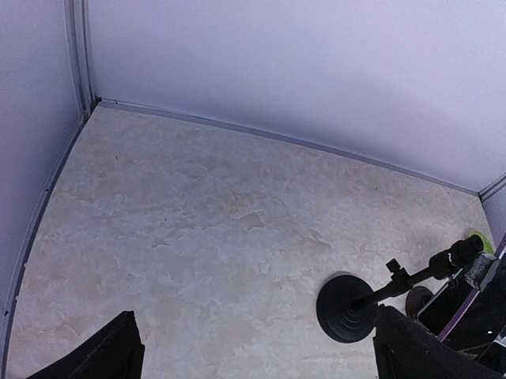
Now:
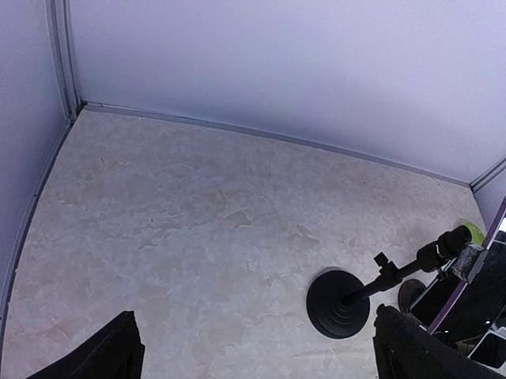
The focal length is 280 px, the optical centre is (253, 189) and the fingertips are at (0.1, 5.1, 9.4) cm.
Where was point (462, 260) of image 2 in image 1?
[474, 269]
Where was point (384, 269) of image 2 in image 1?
[396, 275]
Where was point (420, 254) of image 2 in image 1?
[432, 262]
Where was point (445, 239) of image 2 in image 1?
[458, 248]
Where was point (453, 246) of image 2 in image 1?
[465, 255]
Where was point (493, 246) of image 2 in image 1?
[505, 256]
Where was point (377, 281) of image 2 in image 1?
[388, 287]
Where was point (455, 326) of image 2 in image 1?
[466, 333]
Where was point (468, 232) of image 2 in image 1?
[480, 241]
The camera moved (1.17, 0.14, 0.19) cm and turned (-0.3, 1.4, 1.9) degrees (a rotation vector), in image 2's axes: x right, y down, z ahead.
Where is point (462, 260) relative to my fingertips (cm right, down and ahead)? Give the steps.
In image 1: (474, 269)
Lens distortion: too large to triangulate
Estimated depth ≈ 16.2 cm
Right of the camera ≈ 15.4 cm
Down from the camera ≈ 5.3 cm
Offset = (right, down, depth) − fingertips = (15.4, 5.3, 16.2) − (0.1, 5.1, 9.4) = (15.3, 0.2, 6.8) cm
If I closed now, would that point be between the fingertips? no
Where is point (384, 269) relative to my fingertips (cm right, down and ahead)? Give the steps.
In image 1: (396, 275)
Lens distortion: too large to triangulate
Estimated depth ≈ 29.3 cm
Right of the camera ≈ 15.3 cm
Down from the camera ≈ 9.3 cm
Offset = (right, down, depth) − fingertips = (15.3, 9.3, 29.3) − (0.1, 5.1, 9.4) = (15.2, 4.2, 19.9) cm
If I closed now, would that point be between the fingertips? no
